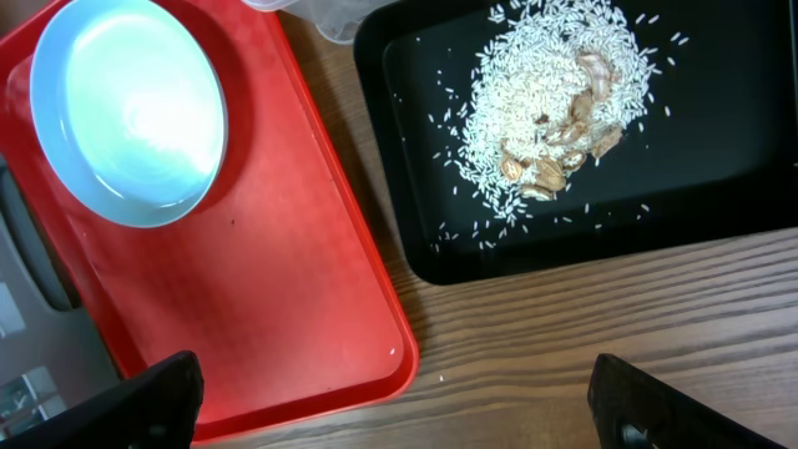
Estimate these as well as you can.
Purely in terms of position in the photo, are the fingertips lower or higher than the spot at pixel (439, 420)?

Higher

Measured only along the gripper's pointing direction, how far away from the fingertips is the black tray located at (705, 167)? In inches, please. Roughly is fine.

7 inches

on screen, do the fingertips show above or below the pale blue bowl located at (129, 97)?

Below

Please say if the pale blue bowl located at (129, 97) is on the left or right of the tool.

Left

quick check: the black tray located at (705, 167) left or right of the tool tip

Right

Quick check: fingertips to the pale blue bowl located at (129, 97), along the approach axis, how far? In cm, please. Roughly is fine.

28 centimetres

